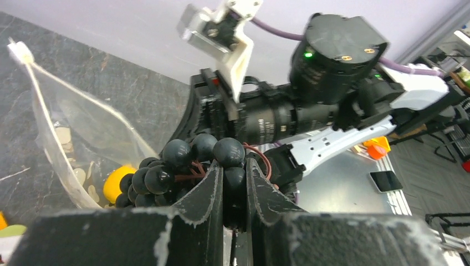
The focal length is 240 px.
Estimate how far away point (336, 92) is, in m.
0.201
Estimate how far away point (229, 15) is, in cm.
16.5
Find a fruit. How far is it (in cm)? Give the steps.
Position in the image: (204, 141)
Endpoints: (200, 161), (206, 133)
Size in the image = √((206 − 200)² + (161 − 133)²) = 29 px
Real size ≈ 1.8 cm
Depth = focal length × real size / size in the image = 240 × 1.8 / 29 = 14.9 cm
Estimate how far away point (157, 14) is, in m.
0.568
